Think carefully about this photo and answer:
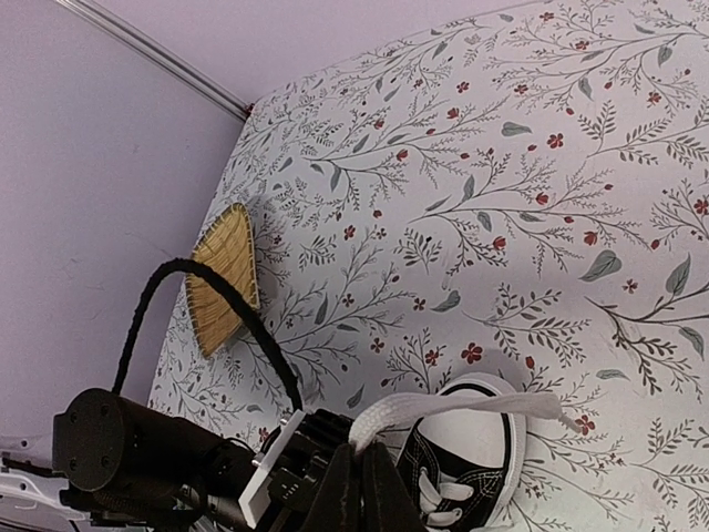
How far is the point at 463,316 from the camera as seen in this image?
29.8 centimetres

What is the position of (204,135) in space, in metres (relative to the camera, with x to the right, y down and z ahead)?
(-0.327, -0.276, 0.741)

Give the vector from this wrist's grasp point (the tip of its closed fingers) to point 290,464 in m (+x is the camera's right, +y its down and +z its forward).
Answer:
(-0.027, 0.026, 0.039)

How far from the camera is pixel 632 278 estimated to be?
0.720 ft

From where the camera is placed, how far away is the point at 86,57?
1.711 ft

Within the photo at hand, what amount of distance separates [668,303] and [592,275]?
63 millimetres

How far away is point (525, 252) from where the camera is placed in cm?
28.1

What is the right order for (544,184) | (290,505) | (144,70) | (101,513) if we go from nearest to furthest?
1. (290,505)
2. (101,513)
3. (544,184)
4. (144,70)

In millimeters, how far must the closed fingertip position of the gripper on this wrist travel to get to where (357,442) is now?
6

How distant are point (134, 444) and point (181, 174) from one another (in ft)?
2.214

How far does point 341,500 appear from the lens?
0.213 feet

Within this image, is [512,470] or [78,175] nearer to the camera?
[512,470]

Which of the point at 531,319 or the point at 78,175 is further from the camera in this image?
the point at 78,175

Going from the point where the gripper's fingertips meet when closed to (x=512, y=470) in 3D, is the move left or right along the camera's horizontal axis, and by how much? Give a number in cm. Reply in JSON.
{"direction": "right", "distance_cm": 9.8}

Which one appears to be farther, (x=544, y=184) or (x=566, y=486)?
(x=544, y=184)

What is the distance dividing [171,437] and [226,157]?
28.26 inches

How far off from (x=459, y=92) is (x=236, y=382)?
0.443 metres

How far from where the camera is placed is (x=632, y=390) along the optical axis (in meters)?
0.195

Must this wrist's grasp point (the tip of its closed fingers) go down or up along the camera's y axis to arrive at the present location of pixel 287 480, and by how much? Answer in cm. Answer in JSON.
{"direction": "down", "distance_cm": 3.3}

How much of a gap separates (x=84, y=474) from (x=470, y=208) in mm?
345

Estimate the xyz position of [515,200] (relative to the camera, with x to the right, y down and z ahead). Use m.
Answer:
(0.137, -0.055, 0.303)

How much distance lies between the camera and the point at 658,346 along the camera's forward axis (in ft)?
0.631

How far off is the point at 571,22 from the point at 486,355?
1.219 feet

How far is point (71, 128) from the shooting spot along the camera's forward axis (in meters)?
0.528

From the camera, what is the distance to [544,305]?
0.258 m

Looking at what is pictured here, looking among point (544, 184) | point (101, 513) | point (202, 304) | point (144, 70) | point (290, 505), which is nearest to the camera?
point (290, 505)

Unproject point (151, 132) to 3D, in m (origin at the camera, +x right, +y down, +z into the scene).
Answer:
(-0.410, -0.263, 0.650)
